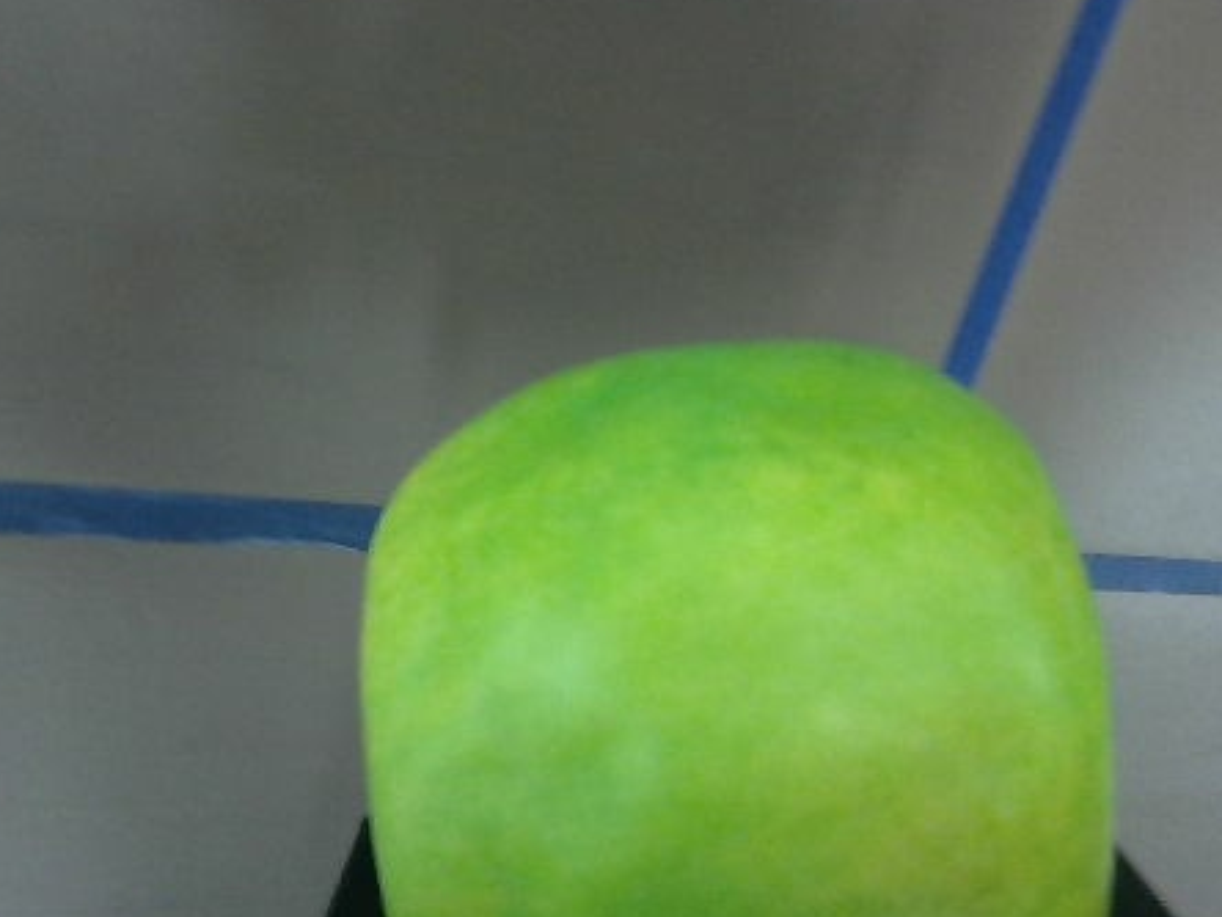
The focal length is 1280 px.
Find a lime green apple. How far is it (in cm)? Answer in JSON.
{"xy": [736, 667], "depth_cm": 10.4}
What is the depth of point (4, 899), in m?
0.25
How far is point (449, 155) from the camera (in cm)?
21.6
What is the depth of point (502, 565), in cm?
11.1
